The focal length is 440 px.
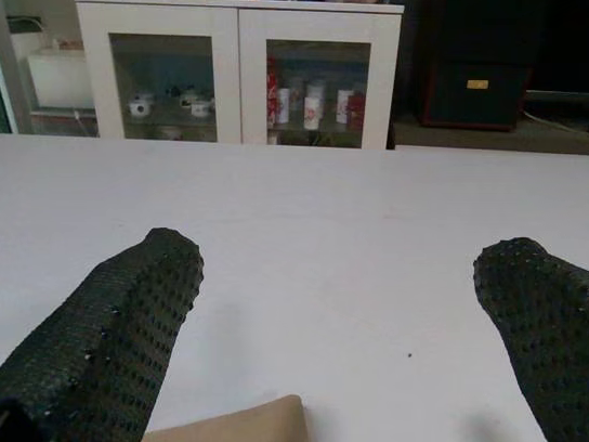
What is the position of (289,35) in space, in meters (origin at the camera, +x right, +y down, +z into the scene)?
(-0.013, -0.405, 0.956)

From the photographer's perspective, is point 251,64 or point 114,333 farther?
point 251,64

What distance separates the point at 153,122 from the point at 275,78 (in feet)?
1.029

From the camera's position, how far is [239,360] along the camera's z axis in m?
0.228

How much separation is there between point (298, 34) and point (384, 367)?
34.45 inches

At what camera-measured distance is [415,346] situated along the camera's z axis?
23.8 cm

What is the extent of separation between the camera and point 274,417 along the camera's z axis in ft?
0.620

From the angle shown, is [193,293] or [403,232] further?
[403,232]

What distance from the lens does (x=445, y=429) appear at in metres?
0.191

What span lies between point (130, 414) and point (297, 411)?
0.133m

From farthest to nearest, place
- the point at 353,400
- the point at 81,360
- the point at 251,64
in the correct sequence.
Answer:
the point at 251,64 > the point at 353,400 > the point at 81,360

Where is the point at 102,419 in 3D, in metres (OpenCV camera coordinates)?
(-0.028, 0.029, 0.065)

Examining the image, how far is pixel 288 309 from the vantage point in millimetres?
267

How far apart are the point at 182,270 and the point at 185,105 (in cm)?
101.5

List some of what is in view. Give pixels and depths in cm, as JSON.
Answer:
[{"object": "brown card", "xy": [235, 440], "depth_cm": 17.9}]

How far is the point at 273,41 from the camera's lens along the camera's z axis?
0.965m

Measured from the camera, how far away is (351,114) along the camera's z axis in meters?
1.031

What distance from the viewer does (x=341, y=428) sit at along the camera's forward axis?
191mm
